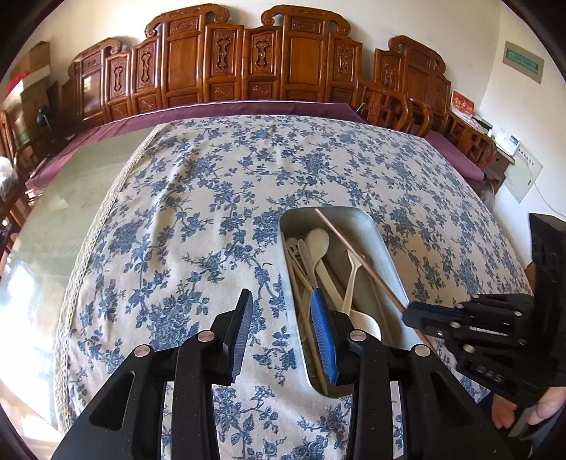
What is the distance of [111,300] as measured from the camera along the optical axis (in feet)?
0.690

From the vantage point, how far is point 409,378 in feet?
0.194

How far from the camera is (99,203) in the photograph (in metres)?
0.314

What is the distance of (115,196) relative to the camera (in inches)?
12.90

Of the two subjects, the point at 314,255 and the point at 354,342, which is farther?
the point at 314,255

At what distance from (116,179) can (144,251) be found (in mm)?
247

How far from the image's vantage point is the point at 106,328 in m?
0.186

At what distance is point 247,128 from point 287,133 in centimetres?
10.6

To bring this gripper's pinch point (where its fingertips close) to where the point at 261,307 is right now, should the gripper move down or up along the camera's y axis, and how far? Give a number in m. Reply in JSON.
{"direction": "down", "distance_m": 0.040}

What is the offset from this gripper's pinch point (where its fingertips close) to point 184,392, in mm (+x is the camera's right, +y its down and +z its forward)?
(-30, 12, -80)

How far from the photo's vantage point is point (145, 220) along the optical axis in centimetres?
29.9

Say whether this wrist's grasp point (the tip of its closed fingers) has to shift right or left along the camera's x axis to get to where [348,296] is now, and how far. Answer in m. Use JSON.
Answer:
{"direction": "right", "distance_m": 0.074}

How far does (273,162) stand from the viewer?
1.363 ft

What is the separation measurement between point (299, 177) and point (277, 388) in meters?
0.329

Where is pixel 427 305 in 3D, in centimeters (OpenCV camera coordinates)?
(12.4, 5.5, 15.0)

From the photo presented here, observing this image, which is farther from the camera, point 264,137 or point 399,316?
point 264,137

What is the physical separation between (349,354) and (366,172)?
433 mm

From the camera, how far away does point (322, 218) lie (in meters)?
0.274

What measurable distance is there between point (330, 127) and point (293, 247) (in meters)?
0.480

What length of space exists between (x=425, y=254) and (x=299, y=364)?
0.866 ft

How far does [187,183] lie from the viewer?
35.7 centimetres

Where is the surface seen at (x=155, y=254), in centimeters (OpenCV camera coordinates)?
(-17.4, 1.9, 26.0)

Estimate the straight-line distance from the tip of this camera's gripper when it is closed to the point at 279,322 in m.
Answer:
0.110

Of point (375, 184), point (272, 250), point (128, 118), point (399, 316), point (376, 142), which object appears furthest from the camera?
point (128, 118)

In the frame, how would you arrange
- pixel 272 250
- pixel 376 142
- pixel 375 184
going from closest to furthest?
pixel 272 250, pixel 375 184, pixel 376 142

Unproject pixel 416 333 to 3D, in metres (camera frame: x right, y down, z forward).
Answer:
(0.136, 0.094, 0.175)

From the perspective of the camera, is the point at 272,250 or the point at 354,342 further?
the point at 272,250
